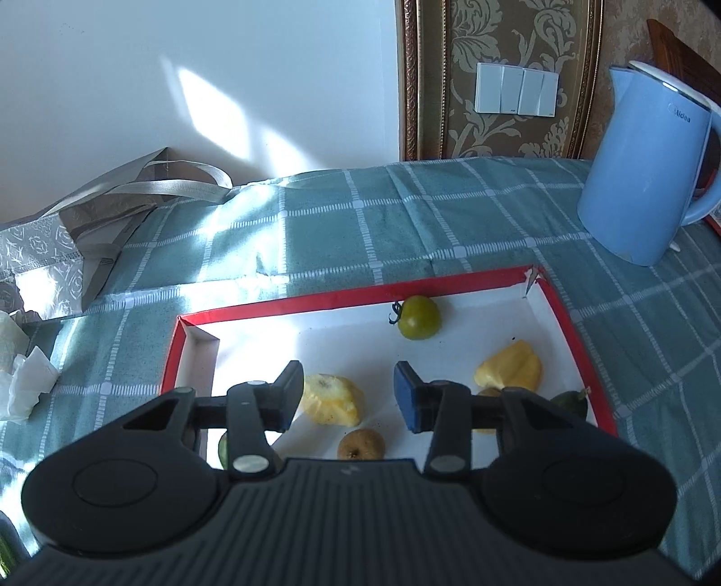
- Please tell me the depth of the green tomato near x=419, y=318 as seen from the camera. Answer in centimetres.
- 24.8 cm.
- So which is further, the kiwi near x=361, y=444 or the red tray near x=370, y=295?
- The red tray.
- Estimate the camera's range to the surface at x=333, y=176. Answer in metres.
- 0.450 m.
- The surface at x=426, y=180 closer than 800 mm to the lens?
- Yes.
